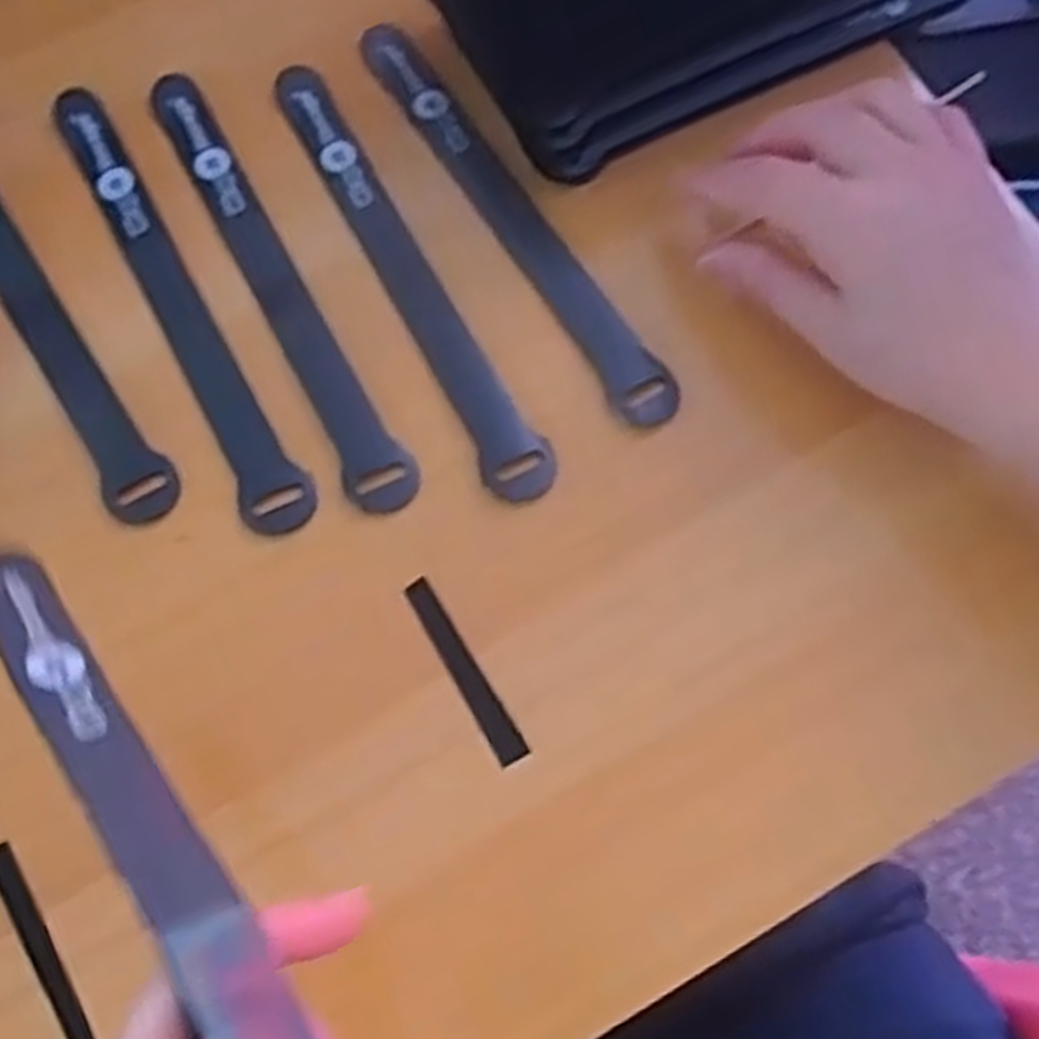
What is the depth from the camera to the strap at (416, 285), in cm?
44.8
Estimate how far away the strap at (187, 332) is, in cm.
44.6
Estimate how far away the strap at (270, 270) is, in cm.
44.8
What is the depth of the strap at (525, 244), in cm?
46.0
